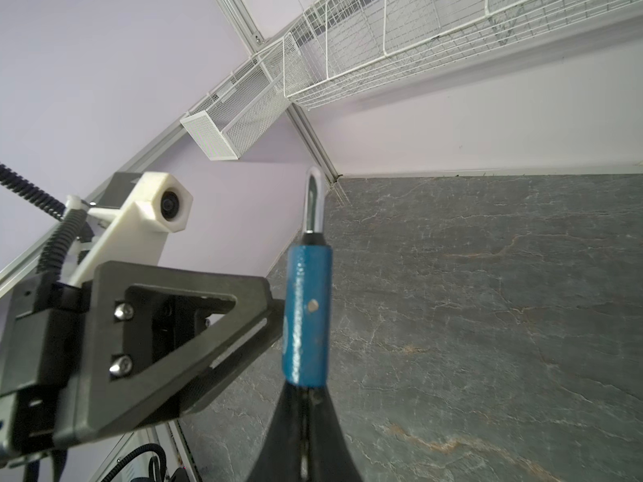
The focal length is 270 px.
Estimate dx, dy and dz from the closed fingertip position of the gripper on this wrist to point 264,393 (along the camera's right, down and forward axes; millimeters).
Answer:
(-97, 213, 399)

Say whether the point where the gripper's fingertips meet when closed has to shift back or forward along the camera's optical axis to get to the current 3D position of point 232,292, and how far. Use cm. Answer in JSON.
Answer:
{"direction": "forward", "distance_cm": 2.5}

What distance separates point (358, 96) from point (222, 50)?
1.132 ft

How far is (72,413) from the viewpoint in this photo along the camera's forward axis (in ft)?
0.310

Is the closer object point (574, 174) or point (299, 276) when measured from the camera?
point (299, 276)

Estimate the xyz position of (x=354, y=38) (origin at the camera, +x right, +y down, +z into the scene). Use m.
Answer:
(0.063, -0.378, 0.531)

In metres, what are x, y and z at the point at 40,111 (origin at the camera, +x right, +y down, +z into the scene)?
(-0.492, -0.212, 0.431)

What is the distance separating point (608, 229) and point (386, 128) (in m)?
0.421

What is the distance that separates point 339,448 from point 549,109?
22.97 inches

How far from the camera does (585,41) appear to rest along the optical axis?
0.378 meters

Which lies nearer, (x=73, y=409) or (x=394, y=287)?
(x=73, y=409)

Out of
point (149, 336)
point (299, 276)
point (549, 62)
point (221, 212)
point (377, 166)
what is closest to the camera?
point (299, 276)

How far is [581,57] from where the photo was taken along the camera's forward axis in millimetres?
391

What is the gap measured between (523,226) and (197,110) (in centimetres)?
66.6

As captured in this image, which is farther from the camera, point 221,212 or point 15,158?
point 221,212

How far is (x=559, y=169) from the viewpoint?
48.7 cm

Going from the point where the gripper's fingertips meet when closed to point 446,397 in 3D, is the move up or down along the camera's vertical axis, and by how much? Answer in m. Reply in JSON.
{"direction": "down", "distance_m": 0.137}

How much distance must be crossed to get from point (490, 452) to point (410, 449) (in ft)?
0.274

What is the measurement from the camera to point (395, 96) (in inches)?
23.01

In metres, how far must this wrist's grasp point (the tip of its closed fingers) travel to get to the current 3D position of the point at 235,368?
0.072

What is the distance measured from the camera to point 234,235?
69.6 centimetres

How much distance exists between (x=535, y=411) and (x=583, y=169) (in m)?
0.371

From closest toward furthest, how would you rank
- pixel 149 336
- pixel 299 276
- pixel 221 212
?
pixel 299 276 → pixel 149 336 → pixel 221 212

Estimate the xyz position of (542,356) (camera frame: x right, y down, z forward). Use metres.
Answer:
(0.258, 0.127, 0.342)

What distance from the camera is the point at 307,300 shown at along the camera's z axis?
0.274ft

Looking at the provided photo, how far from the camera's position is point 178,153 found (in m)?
0.588

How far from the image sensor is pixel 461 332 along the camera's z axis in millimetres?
399
